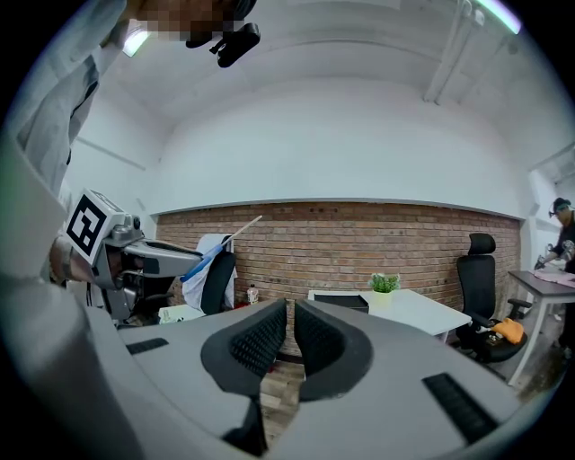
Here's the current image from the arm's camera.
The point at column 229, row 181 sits 118.2 cm from the camera.
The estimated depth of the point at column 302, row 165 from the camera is 103.6 cm.
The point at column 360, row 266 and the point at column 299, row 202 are 72.8 cm apart.
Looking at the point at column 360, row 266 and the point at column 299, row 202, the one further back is the point at column 299, row 202.
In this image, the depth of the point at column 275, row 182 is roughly 107.2 cm.
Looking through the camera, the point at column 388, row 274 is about 91.1 cm away.
